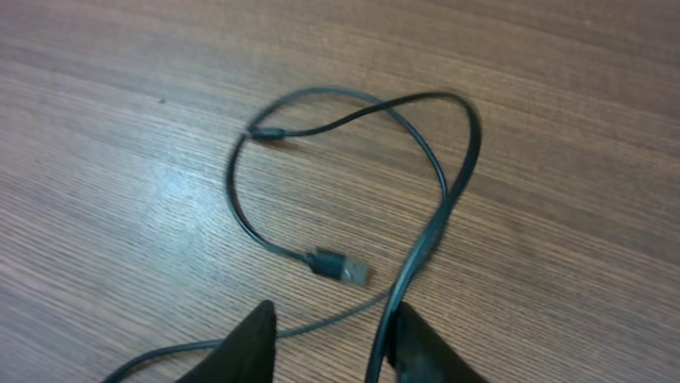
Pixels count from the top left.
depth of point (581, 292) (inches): 7.2
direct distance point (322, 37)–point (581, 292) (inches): 9.1
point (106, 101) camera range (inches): 9.7
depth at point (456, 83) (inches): 9.2
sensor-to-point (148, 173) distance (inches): 8.8
